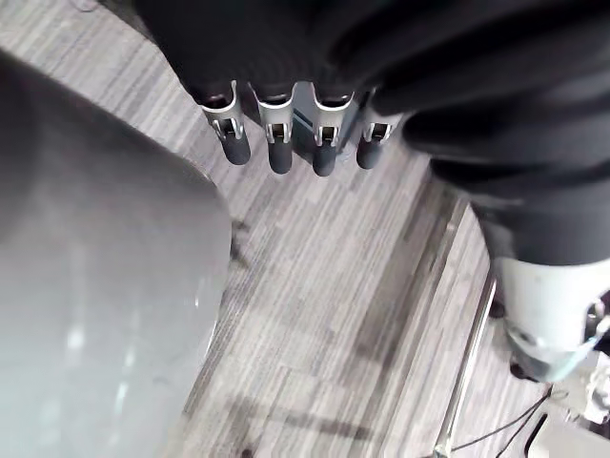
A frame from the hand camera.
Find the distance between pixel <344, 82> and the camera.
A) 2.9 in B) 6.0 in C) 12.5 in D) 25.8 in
A) 2.9 in

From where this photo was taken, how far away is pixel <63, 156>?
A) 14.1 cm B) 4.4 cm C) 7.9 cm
C) 7.9 cm

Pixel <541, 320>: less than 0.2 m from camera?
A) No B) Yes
B) Yes

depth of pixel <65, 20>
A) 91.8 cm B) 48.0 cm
B) 48.0 cm

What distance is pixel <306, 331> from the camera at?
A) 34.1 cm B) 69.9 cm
B) 69.9 cm

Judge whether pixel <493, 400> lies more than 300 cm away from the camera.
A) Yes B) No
B) No

